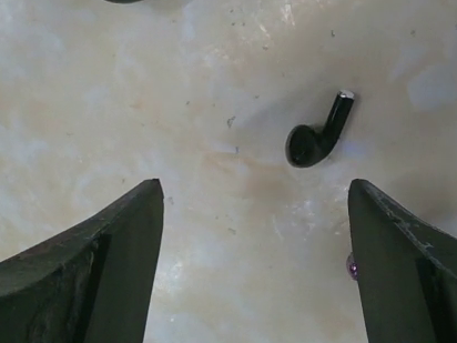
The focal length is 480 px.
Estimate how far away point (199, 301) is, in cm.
21.2
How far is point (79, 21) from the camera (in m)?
0.187
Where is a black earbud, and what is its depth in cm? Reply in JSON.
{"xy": [308, 145], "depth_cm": 16.6}
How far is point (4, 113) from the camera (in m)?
0.211
